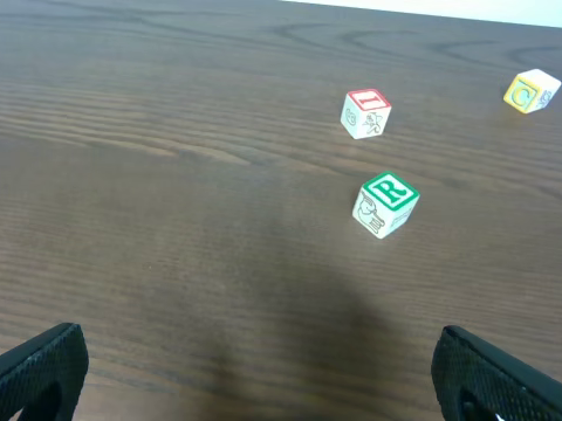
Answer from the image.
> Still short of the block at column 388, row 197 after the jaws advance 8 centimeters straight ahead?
Yes
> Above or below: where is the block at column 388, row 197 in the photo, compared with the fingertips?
Above
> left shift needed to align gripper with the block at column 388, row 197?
No
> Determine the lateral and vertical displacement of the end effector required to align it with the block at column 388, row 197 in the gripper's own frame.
Right 8.9 centimeters, down 3.3 centimeters
